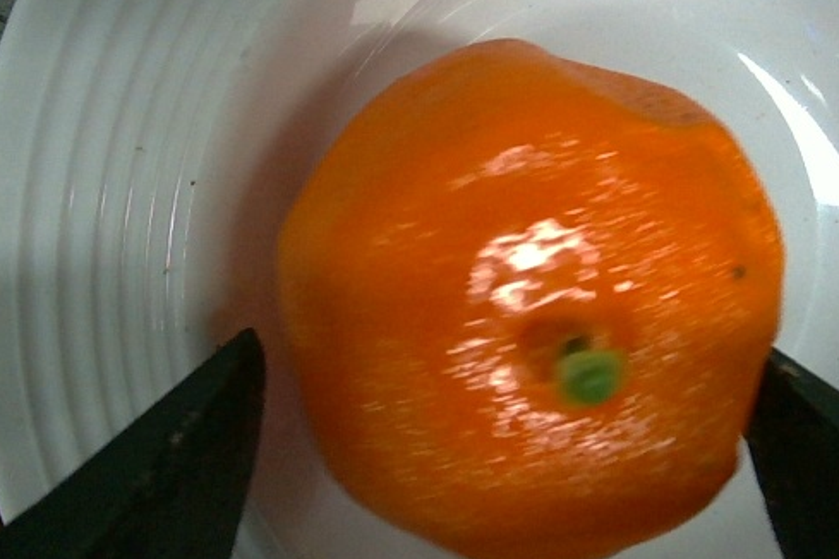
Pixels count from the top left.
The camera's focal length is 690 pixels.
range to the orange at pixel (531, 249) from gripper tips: 0.027m
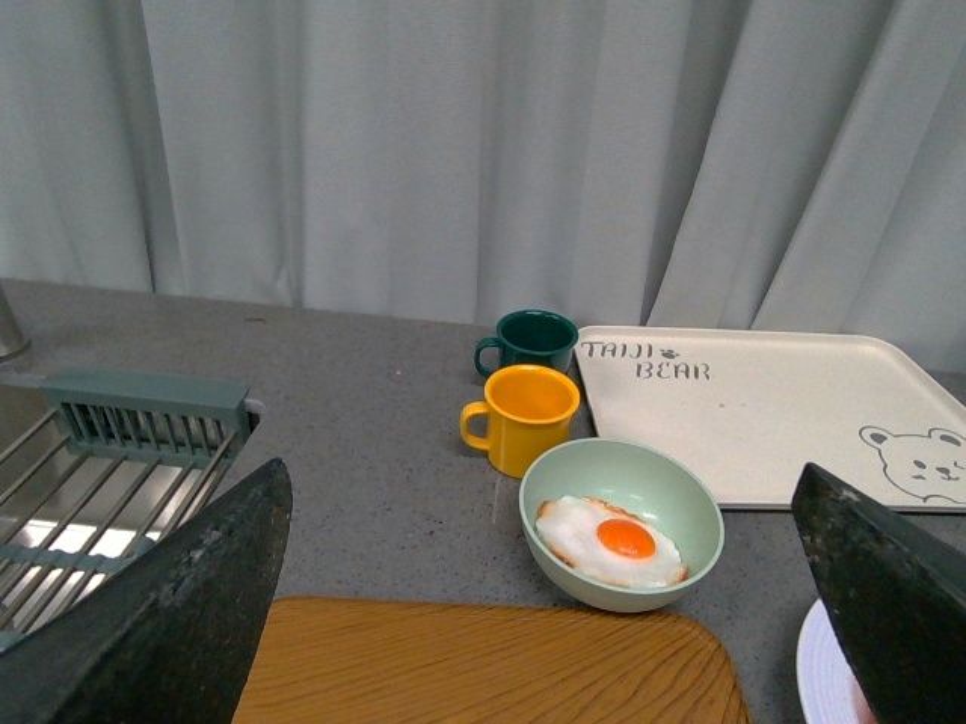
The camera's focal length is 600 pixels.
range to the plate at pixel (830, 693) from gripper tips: 0.328m
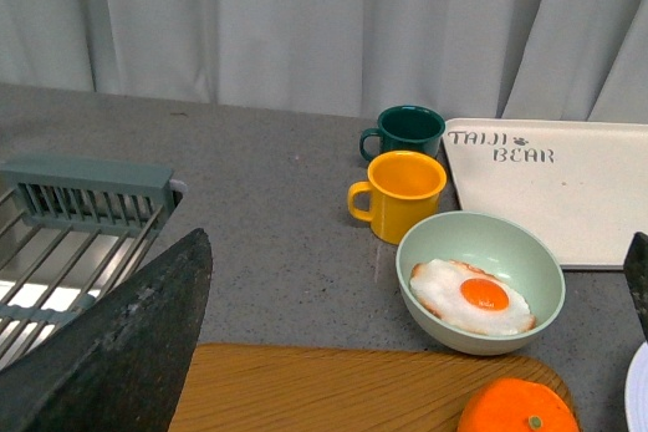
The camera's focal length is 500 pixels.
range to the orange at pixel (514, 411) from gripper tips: 0.240m
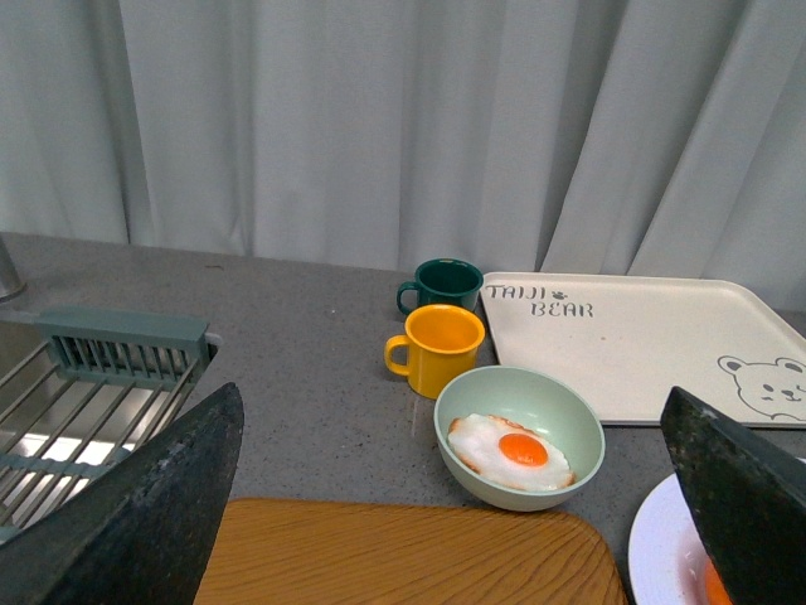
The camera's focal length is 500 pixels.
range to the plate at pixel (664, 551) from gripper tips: 0.330m
